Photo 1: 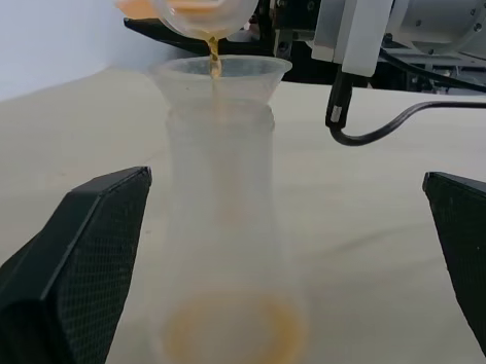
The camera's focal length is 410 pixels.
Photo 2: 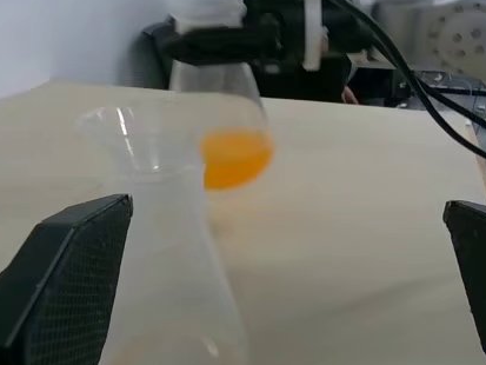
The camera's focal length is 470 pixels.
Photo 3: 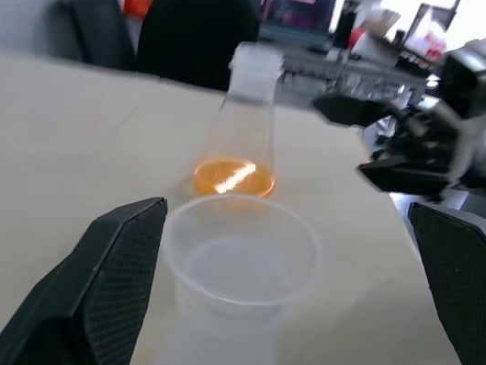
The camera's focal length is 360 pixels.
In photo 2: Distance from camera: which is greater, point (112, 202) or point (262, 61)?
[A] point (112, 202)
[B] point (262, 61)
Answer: [B] point (262, 61)
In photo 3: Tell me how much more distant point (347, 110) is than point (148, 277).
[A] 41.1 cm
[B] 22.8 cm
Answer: [B] 22.8 cm
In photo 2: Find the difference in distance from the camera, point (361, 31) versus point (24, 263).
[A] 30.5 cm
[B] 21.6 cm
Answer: [B] 21.6 cm
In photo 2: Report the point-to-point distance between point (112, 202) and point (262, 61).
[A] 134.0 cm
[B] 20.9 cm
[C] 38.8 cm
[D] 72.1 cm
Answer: [B] 20.9 cm
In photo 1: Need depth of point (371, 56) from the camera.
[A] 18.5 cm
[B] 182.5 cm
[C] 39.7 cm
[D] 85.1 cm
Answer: [A] 18.5 cm
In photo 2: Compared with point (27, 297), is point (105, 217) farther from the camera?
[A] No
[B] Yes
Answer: [B] Yes
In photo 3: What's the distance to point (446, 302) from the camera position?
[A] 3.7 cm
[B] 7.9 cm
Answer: [B] 7.9 cm
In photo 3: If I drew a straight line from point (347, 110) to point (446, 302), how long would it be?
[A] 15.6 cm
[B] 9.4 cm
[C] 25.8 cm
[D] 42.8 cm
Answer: [C] 25.8 cm
